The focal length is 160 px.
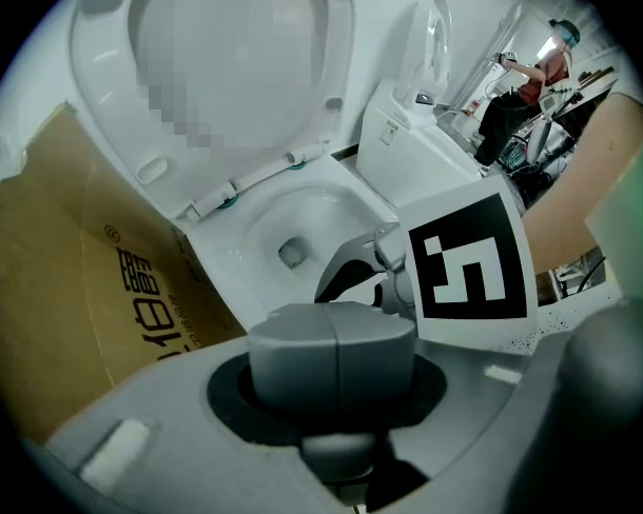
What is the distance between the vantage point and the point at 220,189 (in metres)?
0.219

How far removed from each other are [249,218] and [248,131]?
0.150 meters

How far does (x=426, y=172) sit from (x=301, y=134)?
0.616 metres

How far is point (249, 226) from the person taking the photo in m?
0.298

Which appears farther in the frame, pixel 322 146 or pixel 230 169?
pixel 322 146

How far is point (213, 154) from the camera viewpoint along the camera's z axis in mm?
164

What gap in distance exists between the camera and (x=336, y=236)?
41.9 centimetres

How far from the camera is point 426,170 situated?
1.857ft

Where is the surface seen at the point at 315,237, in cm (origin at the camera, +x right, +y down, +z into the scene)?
(-1.6, -5.6, 44.7)

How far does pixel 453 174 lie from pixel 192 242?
876 mm

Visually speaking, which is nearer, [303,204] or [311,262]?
[303,204]

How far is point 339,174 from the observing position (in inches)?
13.09

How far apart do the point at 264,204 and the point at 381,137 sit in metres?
0.656

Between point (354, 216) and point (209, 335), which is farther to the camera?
point (354, 216)

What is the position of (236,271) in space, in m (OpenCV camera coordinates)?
(-0.135, 0.023, 0.235)

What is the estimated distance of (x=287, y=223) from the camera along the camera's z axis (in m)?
0.400

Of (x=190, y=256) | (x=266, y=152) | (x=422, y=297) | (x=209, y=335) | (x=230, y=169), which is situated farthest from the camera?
(x=190, y=256)

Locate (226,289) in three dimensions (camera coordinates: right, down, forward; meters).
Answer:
(-0.145, 0.050, 0.218)

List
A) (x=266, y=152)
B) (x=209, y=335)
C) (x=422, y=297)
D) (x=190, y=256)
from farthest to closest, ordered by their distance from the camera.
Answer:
(x=190, y=256) → (x=209, y=335) → (x=266, y=152) → (x=422, y=297)

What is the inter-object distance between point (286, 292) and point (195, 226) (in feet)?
0.753

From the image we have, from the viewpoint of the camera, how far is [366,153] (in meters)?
0.724

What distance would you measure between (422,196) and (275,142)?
755mm

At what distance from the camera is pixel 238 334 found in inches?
15.30
